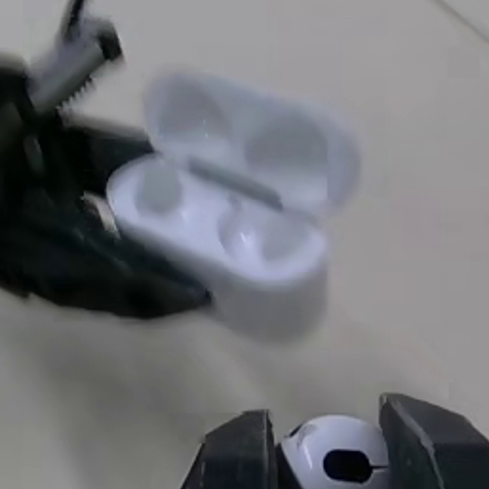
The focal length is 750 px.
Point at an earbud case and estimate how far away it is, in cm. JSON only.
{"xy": [252, 166], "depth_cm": 16.8}
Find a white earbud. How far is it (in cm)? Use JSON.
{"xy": [335, 457], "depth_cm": 9.4}
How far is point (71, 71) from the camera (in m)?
0.194
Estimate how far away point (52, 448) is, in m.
0.281
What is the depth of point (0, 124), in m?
0.178
